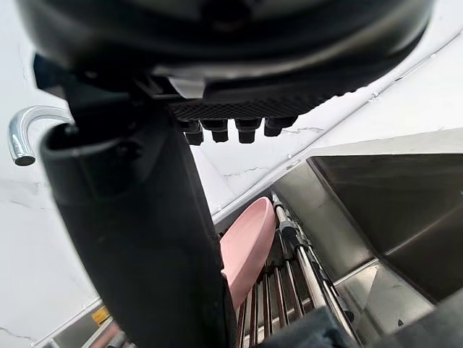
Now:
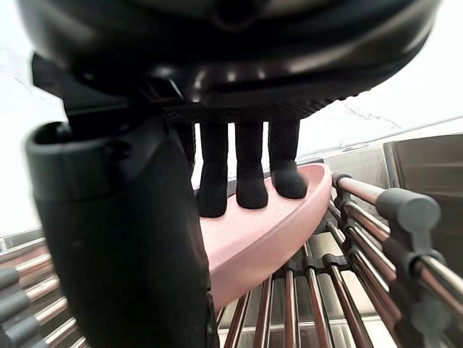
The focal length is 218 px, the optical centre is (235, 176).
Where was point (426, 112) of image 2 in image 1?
[343, 112]
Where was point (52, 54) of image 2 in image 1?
on the gripper
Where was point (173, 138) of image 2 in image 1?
on the gripper
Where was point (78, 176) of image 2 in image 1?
on the gripper
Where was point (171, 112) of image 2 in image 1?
on the gripper
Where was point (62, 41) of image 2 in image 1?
on the gripper
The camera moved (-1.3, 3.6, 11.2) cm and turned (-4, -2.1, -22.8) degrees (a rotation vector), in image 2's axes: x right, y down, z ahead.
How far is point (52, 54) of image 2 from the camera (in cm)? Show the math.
In image 1: it moves with the camera, so can't triangulate
Estimated depth ≈ 4.5 cm
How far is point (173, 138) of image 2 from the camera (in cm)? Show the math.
In image 1: it moves with the camera, so can't triangulate
Estimated depth ≈ 6.0 cm
